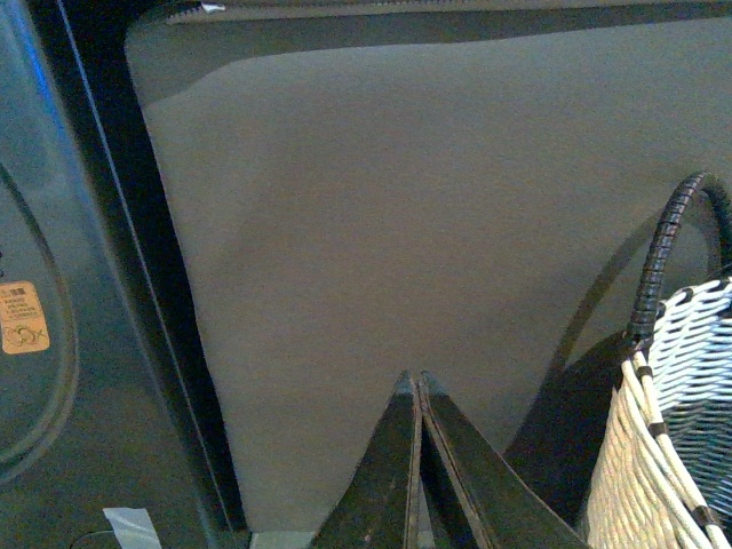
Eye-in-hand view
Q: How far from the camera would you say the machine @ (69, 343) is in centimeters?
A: 32.5 centimetres
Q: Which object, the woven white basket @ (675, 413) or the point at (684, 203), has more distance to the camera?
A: The woven white basket @ (675, 413)
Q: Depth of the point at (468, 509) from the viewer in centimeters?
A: 6.2 centimetres
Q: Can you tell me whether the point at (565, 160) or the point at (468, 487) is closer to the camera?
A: The point at (468, 487)
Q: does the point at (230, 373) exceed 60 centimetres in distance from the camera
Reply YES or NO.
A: NO
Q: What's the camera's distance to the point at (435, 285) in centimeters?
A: 32.3 centimetres
